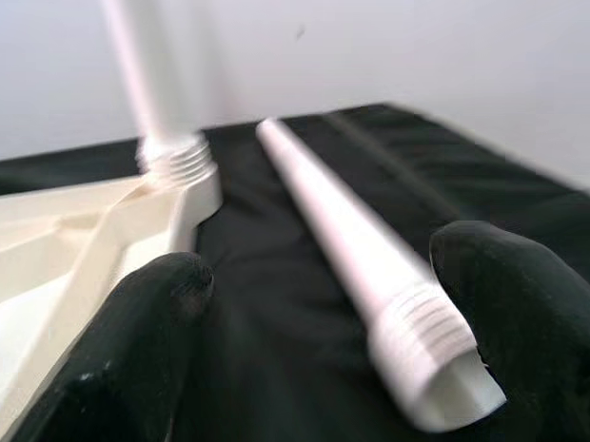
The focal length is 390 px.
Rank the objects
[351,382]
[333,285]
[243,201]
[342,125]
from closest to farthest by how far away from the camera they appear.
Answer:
[351,382]
[333,285]
[243,201]
[342,125]

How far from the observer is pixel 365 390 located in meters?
0.154

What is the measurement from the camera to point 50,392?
0.183 ft

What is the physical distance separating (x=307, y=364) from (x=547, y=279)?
121mm

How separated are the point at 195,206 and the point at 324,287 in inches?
5.02

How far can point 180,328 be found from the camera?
0.255 feet

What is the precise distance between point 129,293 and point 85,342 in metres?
0.013

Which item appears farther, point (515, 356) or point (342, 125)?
point (342, 125)

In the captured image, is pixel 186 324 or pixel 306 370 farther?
pixel 306 370

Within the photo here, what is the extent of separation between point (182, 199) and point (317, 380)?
0.556 ft

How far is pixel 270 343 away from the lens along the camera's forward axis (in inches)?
7.10

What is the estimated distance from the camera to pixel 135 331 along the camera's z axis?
0.064 meters

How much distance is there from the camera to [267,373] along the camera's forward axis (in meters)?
0.164

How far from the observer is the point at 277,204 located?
12.71 inches

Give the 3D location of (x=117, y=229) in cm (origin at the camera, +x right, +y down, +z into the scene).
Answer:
(-12.5, 0.6, 26.9)

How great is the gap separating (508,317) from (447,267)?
23 millimetres

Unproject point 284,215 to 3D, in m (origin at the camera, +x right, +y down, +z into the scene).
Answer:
(-0.009, -0.004, 0.306)

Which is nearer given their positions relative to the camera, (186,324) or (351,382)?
(186,324)

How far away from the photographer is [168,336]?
0.237ft

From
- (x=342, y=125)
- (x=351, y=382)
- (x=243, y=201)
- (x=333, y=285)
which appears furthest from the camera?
(x=342, y=125)

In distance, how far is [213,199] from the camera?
1.004ft

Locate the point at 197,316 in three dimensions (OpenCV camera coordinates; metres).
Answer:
(-0.023, 0.022, 0.089)

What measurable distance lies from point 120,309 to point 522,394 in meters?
0.073
